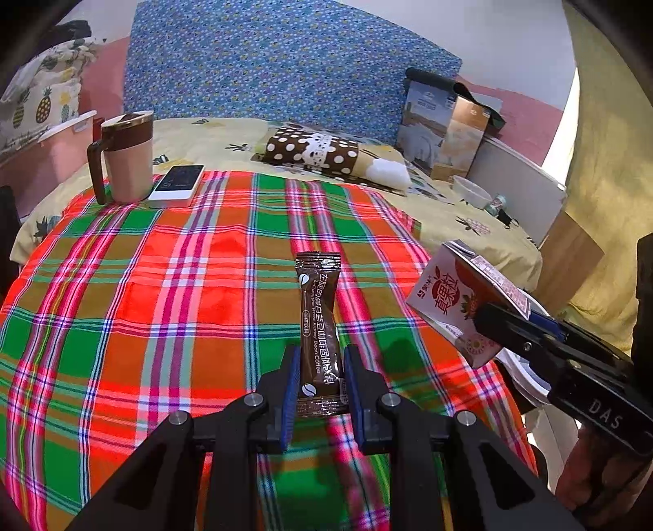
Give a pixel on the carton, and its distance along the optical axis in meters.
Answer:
(457, 298), 0.134 meters

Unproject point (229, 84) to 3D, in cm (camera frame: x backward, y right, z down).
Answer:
(-90.0, -48.0, -102.2)

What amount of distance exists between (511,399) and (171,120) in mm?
1515

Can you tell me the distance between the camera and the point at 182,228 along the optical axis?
264mm

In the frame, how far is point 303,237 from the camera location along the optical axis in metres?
0.31

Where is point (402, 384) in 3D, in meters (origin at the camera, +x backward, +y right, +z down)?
(-0.196, 0.067, 0.083)

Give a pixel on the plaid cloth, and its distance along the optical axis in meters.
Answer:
(163,294), 0.197 meters

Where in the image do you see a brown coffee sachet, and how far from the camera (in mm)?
[319, 323], 128 mm

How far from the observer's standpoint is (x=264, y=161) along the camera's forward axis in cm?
69.8

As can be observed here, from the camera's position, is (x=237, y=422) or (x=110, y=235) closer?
(x=237, y=422)

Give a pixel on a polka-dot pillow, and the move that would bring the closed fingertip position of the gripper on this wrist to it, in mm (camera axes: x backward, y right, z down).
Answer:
(314, 151), offset (-544, -27, -437)

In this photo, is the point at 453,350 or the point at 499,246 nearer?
the point at 453,350

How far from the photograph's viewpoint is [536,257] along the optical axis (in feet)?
2.60

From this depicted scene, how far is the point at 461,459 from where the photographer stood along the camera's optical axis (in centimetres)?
5.1

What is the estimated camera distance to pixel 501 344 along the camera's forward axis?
10.6 centimetres

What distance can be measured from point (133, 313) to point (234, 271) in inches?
4.27

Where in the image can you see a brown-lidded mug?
[125,157]

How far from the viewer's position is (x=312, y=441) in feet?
0.48

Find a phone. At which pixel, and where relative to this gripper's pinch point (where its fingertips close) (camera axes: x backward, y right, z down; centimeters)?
(178, 186), offset (-18.5, -22.2, -18.8)

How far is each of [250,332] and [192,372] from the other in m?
0.06

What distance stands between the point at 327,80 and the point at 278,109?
0.31 m

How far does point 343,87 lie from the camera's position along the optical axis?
104.8 centimetres
